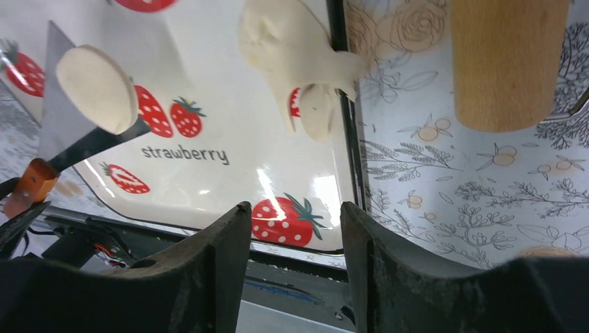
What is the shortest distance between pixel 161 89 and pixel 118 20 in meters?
0.055

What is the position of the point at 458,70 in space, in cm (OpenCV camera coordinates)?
(7.4, -4.6, 13.7)

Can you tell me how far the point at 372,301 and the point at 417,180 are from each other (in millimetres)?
154

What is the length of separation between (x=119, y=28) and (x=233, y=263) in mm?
214

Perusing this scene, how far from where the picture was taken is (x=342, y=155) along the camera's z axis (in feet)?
0.732

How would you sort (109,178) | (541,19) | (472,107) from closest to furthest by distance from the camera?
(541,19)
(472,107)
(109,178)

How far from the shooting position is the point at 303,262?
35.1 centimetres

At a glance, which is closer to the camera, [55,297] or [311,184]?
[55,297]

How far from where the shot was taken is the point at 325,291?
367mm

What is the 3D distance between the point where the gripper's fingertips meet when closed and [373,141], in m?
0.090

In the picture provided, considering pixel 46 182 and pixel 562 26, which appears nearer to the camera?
pixel 562 26

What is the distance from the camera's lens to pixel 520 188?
0.635ft

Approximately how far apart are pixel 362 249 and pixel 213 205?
0.862 ft

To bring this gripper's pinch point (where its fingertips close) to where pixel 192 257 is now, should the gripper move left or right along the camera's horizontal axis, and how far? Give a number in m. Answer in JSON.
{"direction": "left", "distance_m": 0.027}

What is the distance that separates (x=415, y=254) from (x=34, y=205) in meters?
0.330

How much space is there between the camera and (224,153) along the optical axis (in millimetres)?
271

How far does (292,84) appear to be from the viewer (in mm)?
200

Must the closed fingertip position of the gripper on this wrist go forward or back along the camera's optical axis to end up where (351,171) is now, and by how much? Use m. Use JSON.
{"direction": "forward", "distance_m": 0.079}

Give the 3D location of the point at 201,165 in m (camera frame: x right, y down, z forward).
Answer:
(-0.094, -0.004, 0.293)

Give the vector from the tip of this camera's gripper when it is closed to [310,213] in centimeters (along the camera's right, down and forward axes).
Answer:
(1.3, 2.2, 13.1)

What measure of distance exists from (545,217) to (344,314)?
256mm

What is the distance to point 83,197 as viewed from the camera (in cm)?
45.9

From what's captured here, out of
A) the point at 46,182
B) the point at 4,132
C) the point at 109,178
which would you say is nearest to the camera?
the point at 46,182

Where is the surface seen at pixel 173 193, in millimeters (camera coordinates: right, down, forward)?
(-143, 28, 347)

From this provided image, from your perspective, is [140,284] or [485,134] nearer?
[140,284]

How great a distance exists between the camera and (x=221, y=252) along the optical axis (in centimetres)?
9.0

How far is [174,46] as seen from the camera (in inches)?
8.49
